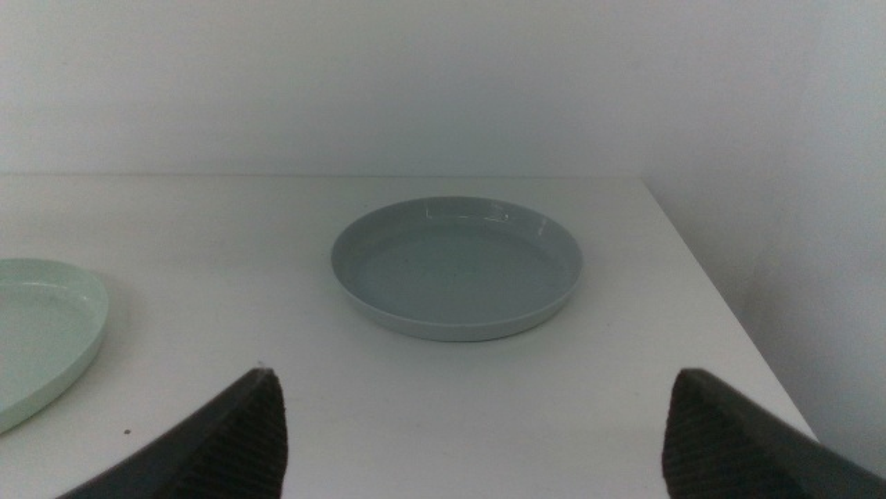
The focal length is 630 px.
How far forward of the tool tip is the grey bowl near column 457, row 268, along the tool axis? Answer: Roughly 0.345 meters.
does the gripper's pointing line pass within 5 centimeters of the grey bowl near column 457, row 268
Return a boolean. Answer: false
